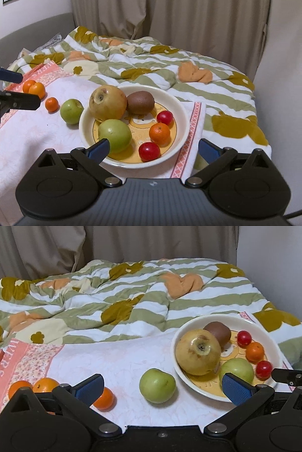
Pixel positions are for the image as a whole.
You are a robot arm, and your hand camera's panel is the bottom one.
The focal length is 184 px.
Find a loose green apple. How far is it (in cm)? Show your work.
Position in the image: (157, 385)
Endpoints: (140, 379), (173, 394)
Size in the image = √((173 − 140)² + (394 − 379)²) = 36 px
True size ≈ 5.3 cm
Distance = focal length × true size ÷ size in the image = 184 × 5.3 ÷ 36 = 27.1 cm
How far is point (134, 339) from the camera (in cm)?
40.2
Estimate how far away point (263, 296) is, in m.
0.789
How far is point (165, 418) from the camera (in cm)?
25.0
